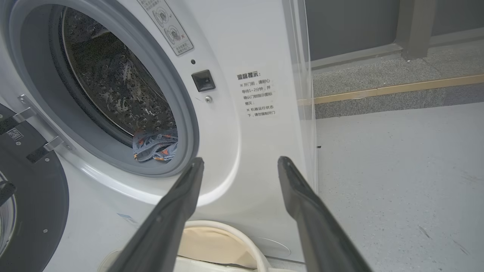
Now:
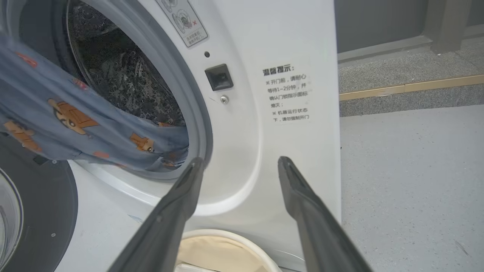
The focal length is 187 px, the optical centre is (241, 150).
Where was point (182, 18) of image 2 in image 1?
[172, 32]
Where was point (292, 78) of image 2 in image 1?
[259, 82]
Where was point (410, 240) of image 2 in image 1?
[380, 227]
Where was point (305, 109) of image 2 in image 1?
[271, 106]
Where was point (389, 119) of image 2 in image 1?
[364, 120]
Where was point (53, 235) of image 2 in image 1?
[45, 230]
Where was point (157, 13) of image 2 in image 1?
[152, 27]
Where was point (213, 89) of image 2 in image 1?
[198, 90]
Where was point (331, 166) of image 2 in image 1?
[296, 154]
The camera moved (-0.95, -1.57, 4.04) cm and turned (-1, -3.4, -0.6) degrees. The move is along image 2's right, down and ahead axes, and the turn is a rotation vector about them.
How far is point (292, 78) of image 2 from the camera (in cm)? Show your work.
Same point in image 1: (259, 82)
Lens distortion: small
Without the rotation = (259, 82) rotated by (1, 3.4, 0.6) degrees = (271, 78)
Parallax in x = 271 − 292 = -21 px
Pixels from centre = 271 − 241 = 30 px
Depth = (focal length × move right − pixels from centre × move ahead) ÷ parallax = (187 × (-0.95) − 30 × 4.04) ÷ (-21) = (-177.65 − 121.2) ÷ (-21) = -298.85 ÷ (-21) = 14.2 cm
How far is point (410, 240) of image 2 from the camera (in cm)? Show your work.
Same point in image 1: (380, 227)
Lens distortion: too large to triangulate
Depth ≈ 45.6 cm
